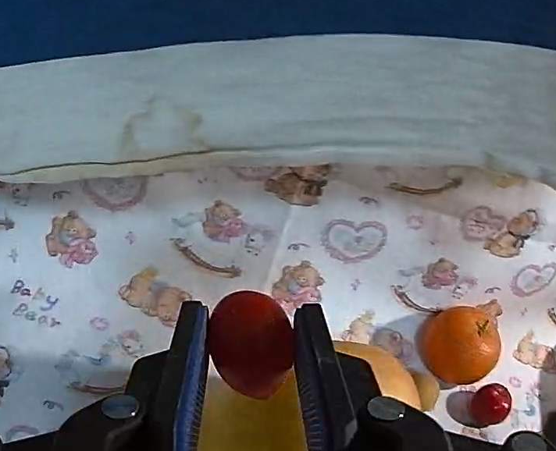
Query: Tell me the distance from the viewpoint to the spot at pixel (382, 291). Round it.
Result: 29 cm
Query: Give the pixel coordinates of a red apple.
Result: (252, 353)
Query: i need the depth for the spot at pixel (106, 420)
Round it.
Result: 7 cm
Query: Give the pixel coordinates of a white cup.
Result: I don't see any white cup in this image.
